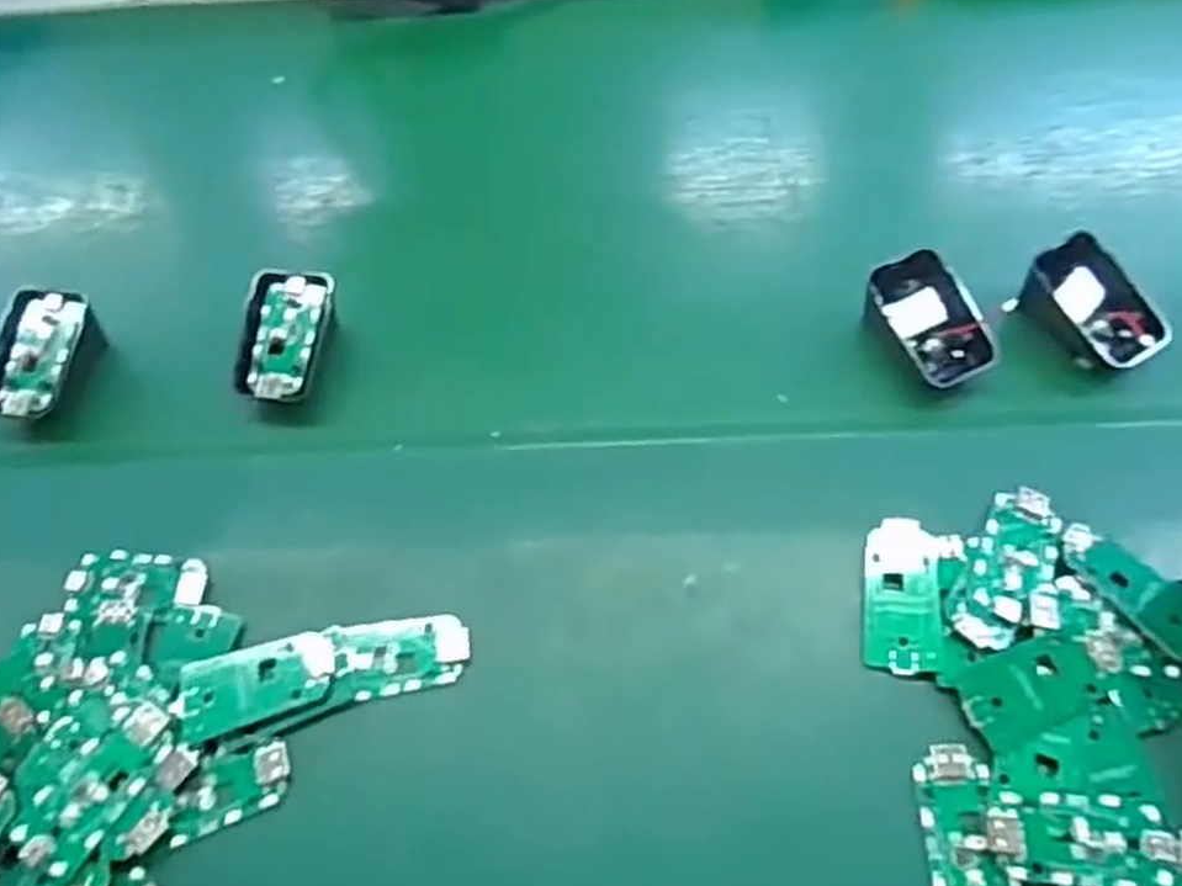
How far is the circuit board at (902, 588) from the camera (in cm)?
42.4
